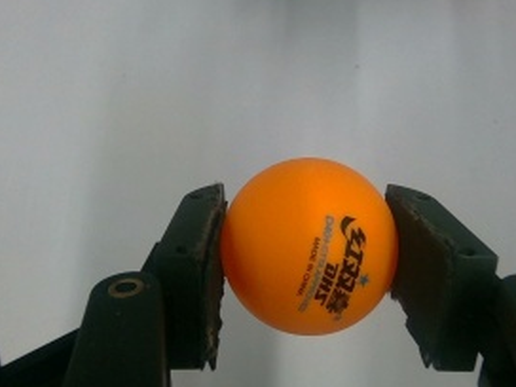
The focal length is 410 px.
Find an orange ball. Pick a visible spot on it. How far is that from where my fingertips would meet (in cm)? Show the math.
Where the fingertips would meet: pixel (304, 219), depth ≈ 11.4 cm
Orange ball: pixel (310, 236), depth ≈ 7.0 cm
Forward = object depth − fingertip depth = 7.0 − 11.4 = -4.4 cm
Right of the fingertips ≈ -0.3 cm
Down from the fingertips ≈ 0.0 cm
Distance = √(forward² + right² + down²) = √((-4.4)² + (-0.3)² + 0.0²) = 4.4 cm
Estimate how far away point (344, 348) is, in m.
0.194
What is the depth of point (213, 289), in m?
0.073
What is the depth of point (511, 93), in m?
0.215
